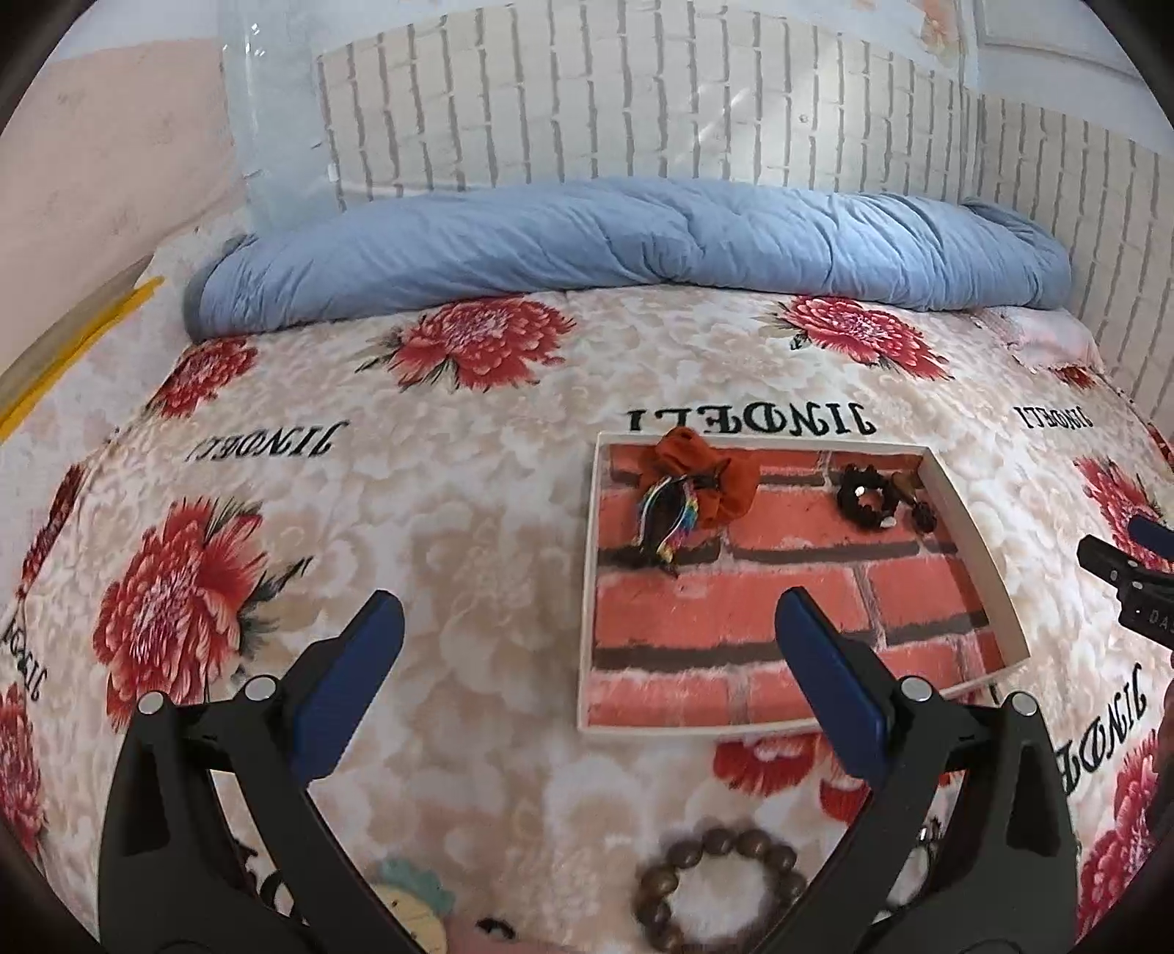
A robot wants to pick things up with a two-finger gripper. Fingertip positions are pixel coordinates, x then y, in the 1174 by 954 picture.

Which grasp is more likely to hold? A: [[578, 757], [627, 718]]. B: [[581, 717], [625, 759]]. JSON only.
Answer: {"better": "A", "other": "finger_hits_object"}

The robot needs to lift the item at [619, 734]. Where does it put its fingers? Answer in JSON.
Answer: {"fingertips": [[614, 773], [663, 710]]}

